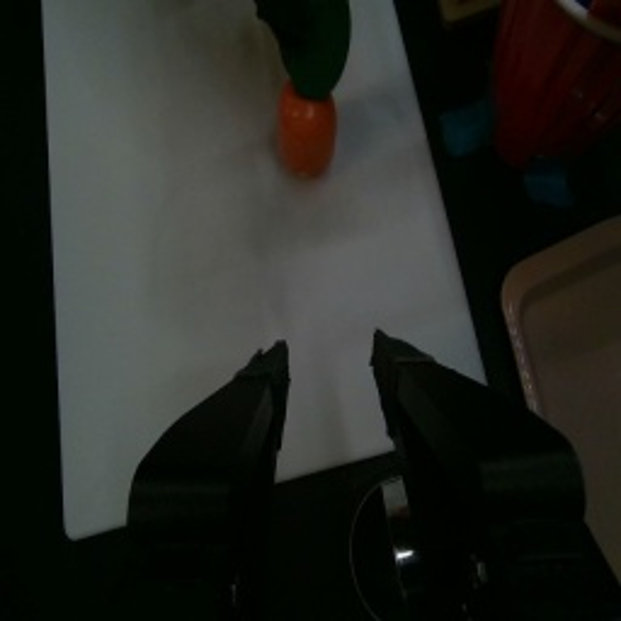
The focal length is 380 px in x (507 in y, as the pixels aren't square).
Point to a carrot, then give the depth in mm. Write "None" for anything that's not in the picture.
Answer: x=302, y=127, 232 millimeters
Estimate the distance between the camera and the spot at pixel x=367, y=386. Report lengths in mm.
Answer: Roughly 245 millimeters
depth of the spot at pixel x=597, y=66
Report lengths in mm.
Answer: Roughly 173 millimeters
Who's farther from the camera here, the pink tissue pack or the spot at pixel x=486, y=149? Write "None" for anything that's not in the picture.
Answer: None
